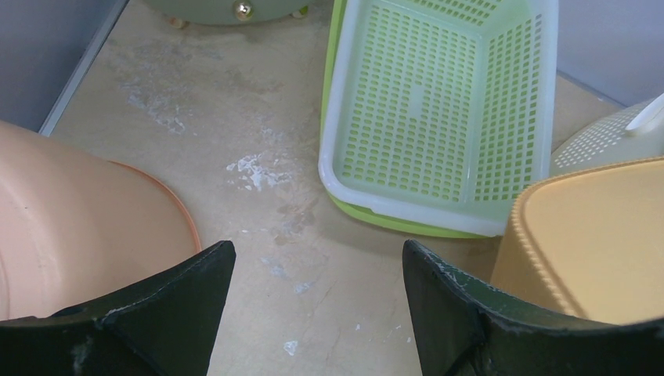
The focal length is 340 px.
[INFO] the point at (x=507, y=109) depth (from camera): 44.6 cm
[INFO] d(the point at (x=330, y=135), the point at (x=374, y=129)): 13.6 cm
[INFO] sensor-to-point at (x=81, y=288) distance: 15.5 cm
[INFO] Euclidean the point at (x=194, y=327)–the point at (x=416, y=25): 50.0 cm
[INFO] camera range to the point at (x=416, y=25): 48.2 cm
[INFO] Euclidean the point at (x=218, y=343)–the point at (x=81, y=288): 26.0 cm
